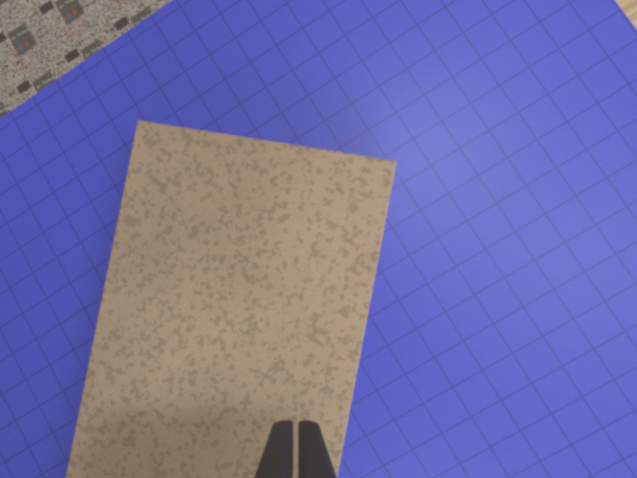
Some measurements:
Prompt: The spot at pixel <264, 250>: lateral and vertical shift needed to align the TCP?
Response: Left by 0.011 m and up by 0.029 m

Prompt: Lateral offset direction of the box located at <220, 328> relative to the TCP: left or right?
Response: Left

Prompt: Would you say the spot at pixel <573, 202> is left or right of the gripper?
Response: Right

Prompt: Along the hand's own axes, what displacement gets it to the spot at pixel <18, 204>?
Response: Left by 0.121 m, up by 0.035 m and forward by 0.092 m

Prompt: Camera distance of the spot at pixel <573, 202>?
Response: 0.142 m

